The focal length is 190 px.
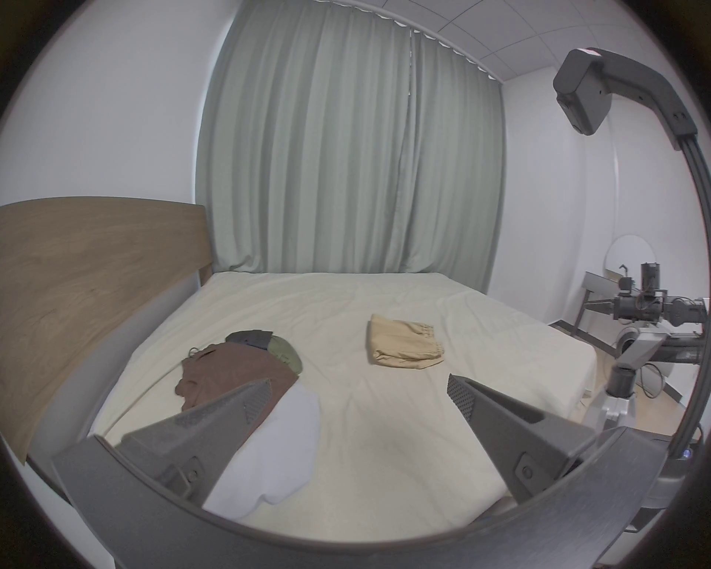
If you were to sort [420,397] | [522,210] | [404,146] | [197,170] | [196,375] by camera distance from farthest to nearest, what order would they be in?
[522,210]
[404,146]
[197,170]
[420,397]
[196,375]

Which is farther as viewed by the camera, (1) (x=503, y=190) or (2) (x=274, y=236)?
(1) (x=503, y=190)

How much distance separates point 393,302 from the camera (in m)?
1.015

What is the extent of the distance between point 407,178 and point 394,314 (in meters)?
1.136

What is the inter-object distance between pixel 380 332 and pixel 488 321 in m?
0.640

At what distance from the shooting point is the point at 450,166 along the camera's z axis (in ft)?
4.800

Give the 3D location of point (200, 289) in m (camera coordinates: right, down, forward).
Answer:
(-0.853, 0.024, 0.887)

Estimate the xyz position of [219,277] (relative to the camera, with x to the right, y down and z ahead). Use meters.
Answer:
(-0.875, -0.050, 1.078)

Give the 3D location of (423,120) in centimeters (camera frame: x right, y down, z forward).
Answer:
(57.3, -138.8, 125.7)

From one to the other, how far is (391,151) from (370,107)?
39.1 cm

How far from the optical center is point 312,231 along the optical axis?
1380 mm

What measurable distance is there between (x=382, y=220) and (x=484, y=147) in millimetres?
1453

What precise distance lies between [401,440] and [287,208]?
1404mm

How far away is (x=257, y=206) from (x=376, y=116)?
114.0 cm

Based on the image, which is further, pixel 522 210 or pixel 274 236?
pixel 522 210

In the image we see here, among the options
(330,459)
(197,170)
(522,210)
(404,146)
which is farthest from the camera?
(522,210)

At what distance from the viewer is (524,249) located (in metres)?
1.645

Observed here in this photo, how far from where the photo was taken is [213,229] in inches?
42.19

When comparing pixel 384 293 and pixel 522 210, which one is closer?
pixel 384 293

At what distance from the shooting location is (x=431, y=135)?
1.322 meters

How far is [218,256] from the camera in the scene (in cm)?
113.0

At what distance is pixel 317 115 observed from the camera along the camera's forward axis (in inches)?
42.07

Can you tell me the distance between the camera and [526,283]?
5.457 feet
